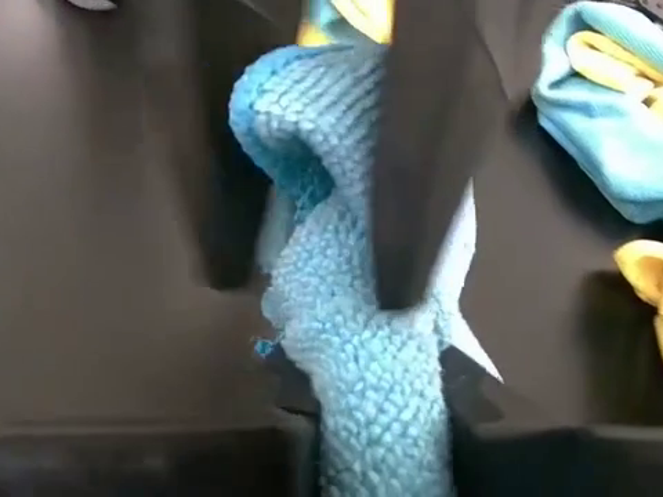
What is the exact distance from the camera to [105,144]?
0.312 m

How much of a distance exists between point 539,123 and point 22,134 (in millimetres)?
433

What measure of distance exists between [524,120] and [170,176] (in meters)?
0.327

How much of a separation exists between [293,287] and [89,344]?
213 millimetres

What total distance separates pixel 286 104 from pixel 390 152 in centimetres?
2.0

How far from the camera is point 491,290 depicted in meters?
0.319

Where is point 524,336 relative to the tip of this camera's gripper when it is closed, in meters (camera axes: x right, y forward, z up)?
(0.123, 0.197, -0.041)

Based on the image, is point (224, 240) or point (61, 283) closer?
point (224, 240)

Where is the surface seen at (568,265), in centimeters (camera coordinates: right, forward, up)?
(18.3, 34.7, -1.3)

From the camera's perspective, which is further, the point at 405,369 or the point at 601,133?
the point at 601,133

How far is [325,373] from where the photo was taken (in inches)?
2.79

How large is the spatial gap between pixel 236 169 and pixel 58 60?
13.75 inches

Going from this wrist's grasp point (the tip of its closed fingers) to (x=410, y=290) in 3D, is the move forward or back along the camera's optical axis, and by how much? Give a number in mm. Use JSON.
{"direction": "back", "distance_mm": 37}

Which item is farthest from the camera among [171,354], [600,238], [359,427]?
[600,238]

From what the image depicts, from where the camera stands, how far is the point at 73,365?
0.237 meters

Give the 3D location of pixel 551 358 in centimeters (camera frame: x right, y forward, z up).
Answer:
(14.8, 30.2, -7.4)

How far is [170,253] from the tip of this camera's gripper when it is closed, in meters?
0.205

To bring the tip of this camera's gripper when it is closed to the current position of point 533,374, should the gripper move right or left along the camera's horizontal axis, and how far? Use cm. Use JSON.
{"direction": "right", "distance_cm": 12.4}

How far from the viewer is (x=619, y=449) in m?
0.035

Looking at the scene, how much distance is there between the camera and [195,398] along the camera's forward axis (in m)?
0.242

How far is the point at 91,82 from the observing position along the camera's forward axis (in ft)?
1.110

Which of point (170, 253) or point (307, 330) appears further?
point (170, 253)

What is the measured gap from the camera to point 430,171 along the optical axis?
0.069m

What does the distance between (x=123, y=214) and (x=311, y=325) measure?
254 mm

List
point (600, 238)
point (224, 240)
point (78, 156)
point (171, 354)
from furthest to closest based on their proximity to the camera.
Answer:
point (600, 238), point (78, 156), point (171, 354), point (224, 240)

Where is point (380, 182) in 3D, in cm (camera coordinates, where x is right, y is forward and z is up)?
(0.8, 7.0, 1.0)

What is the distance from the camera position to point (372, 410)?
6.7 centimetres
